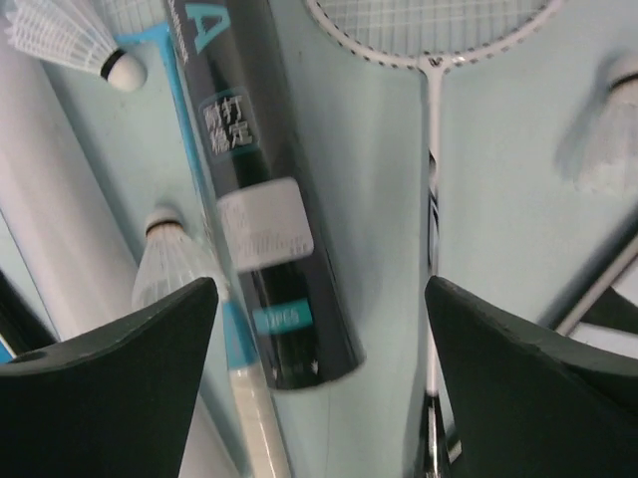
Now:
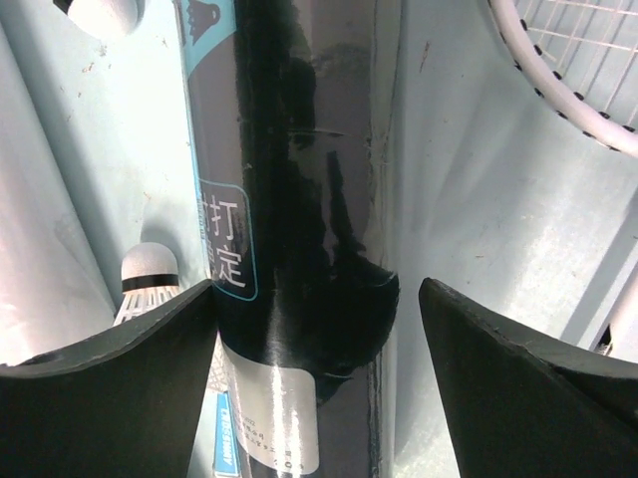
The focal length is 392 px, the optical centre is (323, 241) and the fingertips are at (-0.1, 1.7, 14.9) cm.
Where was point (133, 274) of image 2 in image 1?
[153, 220]
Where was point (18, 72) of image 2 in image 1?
[70, 125]
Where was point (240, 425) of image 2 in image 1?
[250, 252]
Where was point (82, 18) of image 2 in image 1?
[115, 80]
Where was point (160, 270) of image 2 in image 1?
[171, 217]
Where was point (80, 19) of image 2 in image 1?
[114, 81]
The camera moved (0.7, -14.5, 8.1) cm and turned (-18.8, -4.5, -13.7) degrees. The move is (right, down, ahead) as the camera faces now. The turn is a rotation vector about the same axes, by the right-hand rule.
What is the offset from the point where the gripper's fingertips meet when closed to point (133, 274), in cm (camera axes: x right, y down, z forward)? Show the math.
Match in image 1: (153, 220)
Lens distortion: small
With the camera's turn undone = (153, 220) rotated by (18.8, 4.5, 13.7) degrees = (201, 48)
Parallax in y = 48 − 274 = -226 px
Pixels from centre = 48 − 241 = -193 px
Depth = (focal length × move down − pixels from centre × move ahead) ÷ parallax = (392 × (-14.5) − (-193) × 8.1) ÷ (-226) = (-5684 − (-1563.3)) ÷ (-226) = -4120.7 ÷ (-226) = 18.2 cm
Right of the camera = (x − centre x) × depth ÷ focal length = (133 − 323) × 18.2 ÷ 392 = -8.8 cm
Down from the camera = (y − centre y) × depth ÷ focal length = (274 − 241) × 18.2 ÷ 392 = 1.5 cm
From the fingertips = (right, down, depth) − fingertips = (-8.8, 1.5, 18.2) − (-0.1, 1.7, 14.9) = (-8.7, -0.2, 3.3) cm
Would closing now pinch that exact spot? no
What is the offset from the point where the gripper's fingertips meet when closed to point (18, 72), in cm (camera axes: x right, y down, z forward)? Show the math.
Match in image 1: (70, 125)
Lens distortion: small
With the camera's turn undone = (70, 125) rotated by (18.8, 4.5, 13.7) degrees = (123, -92)
Parallax in y = -92 − 72 = -164 px
Pixels from centre = -92 − 241 = -333 px
Depth = (focal length × move down − pixels from centre × move ahead) ÷ parallax = (392 × (-14.5) − (-333) × 8.1) ÷ (-164) = (-5684 − (-2697.3)) ÷ (-164) = -2986.7 ÷ (-164) = 18.2 cm
Right of the camera ≈ -14.4 cm
Down from the camera ≈ -8.0 cm
From the fingertips = (right, down, depth) − fingertips = (-14.4, -8.0, 18.2) − (-0.1, 1.7, 14.9) = (-14.3, -9.7, 3.3) cm
Would closing now pinch that exact spot? no
